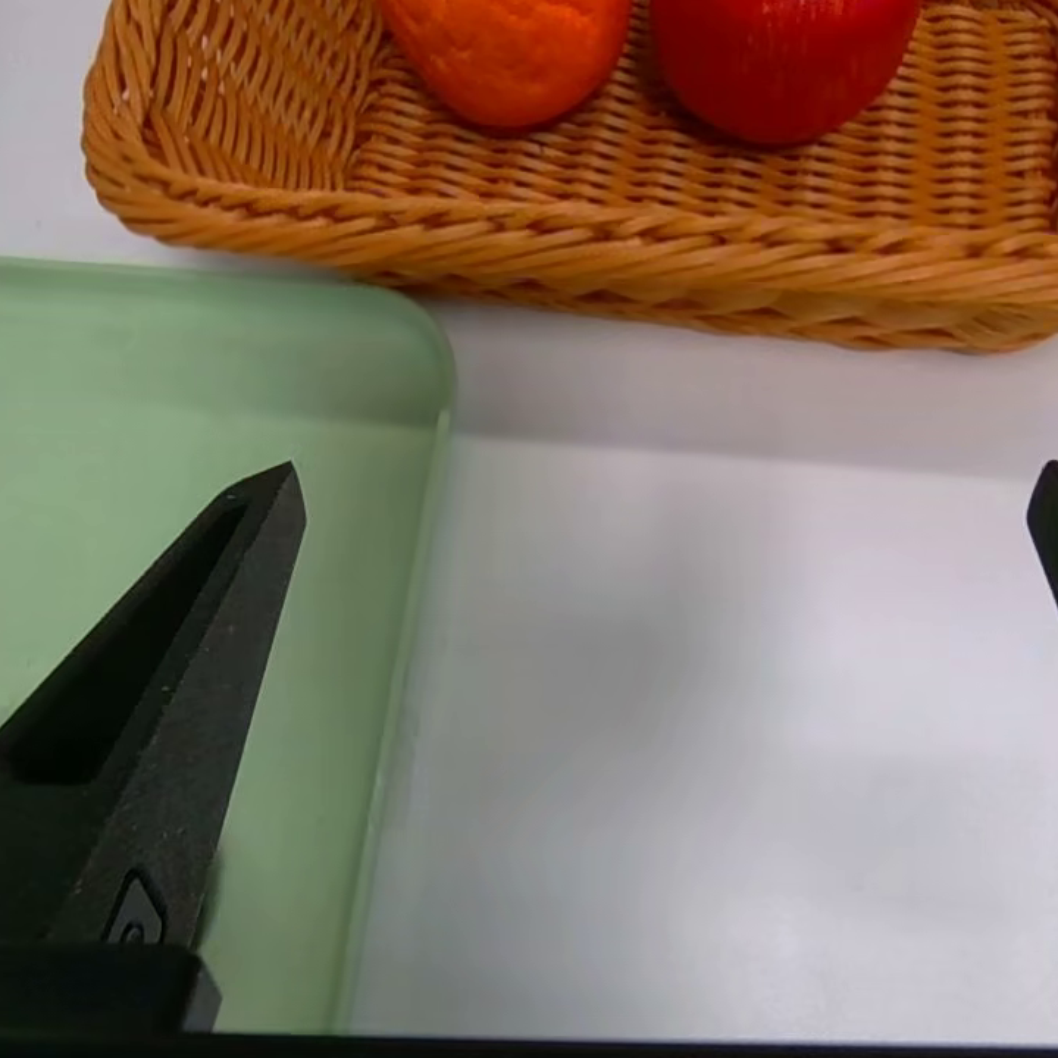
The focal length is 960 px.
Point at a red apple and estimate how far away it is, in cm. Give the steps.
Pixel: (779, 68)
Edge pixels: (663, 72), (894, 72)
Apparent size = 894 − 663 = 231 px
Actual size ≈ 6.5 cm
Distance from the camera = focal length × actual size / apparent size = 960 × 6.5 / 231 = 27.0 cm
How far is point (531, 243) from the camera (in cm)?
21.0
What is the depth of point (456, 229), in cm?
21.1
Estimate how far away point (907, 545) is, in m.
0.283
